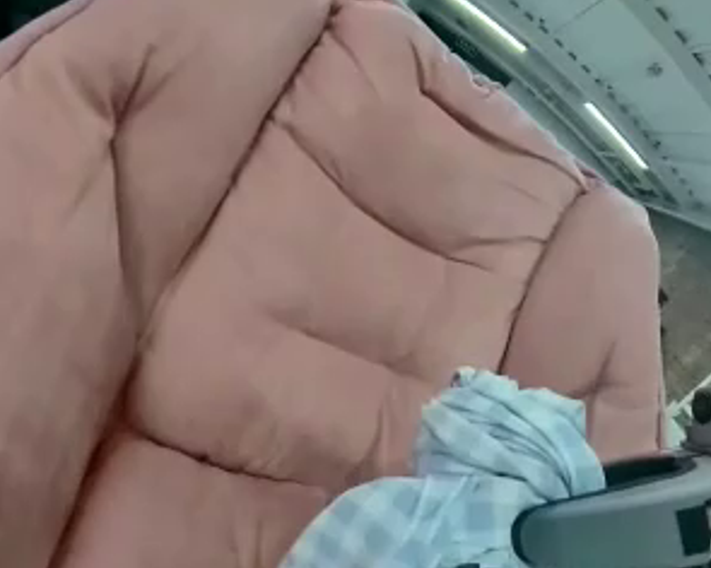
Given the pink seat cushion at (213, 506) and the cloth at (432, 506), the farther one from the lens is the pink seat cushion.
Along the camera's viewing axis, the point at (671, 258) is 3.75 m out.
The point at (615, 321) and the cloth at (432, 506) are 0.36 m apart.
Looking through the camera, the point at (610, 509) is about 0.09 m away.
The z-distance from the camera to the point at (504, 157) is 0.41 m.
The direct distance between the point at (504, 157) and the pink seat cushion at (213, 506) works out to 0.46 m.
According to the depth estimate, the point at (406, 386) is 0.38 m from the camera.
